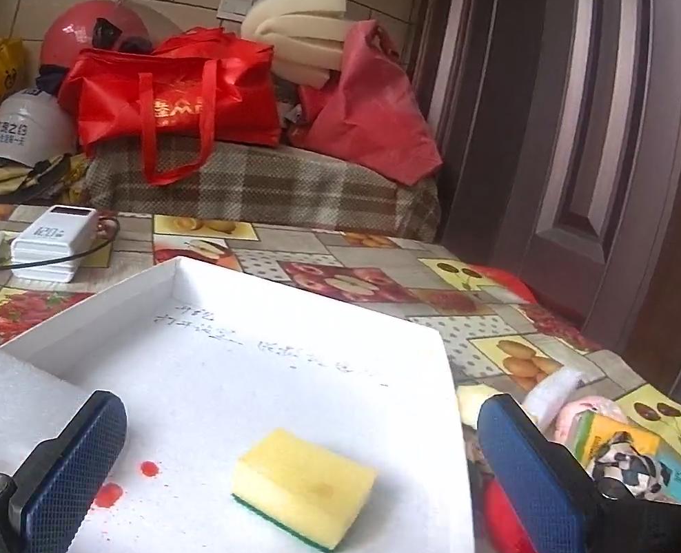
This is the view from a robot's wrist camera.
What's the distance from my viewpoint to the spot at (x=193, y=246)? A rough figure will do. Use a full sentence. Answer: From where the picture was taken, the spot at (x=193, y=246) is about 21 in away.
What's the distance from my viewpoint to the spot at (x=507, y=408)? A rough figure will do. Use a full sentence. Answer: From where the picture was taken, the spot at (x=507, y=408) is about 4 in away.
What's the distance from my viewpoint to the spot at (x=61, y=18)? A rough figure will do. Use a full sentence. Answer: From where the picture was taken, the spot at (x=61, y=18) is about 24 in away.
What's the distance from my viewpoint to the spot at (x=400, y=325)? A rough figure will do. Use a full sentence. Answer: From where the picture was taken, the spot at (x=400, y=325) is about 14 in away.
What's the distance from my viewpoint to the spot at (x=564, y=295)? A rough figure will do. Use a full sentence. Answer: From where the picture was taken, the spot at (x=564, y=295) is about 34 in away.
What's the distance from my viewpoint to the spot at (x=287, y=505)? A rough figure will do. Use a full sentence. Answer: From where the picture was taken, the spot at (x=287, y=505) is about 7 in away.
